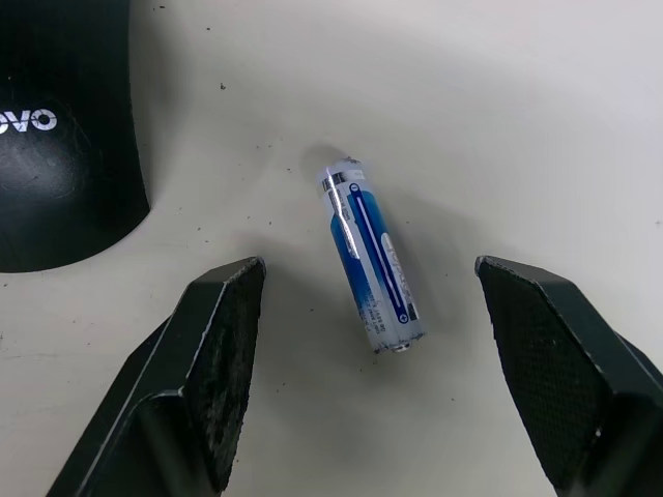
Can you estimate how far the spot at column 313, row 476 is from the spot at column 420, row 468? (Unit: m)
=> 0.024m
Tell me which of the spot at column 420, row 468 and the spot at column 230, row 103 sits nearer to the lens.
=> The spot at column 420, row 468
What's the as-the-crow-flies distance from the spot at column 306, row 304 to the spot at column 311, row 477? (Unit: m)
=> 0.038m
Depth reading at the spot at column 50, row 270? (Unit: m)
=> 0.096m
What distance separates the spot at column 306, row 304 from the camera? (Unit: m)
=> 0.102m
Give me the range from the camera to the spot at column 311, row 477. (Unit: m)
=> 0.083m
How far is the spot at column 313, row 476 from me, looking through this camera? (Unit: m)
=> 0.083m
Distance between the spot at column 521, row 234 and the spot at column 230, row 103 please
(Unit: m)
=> 0.092m
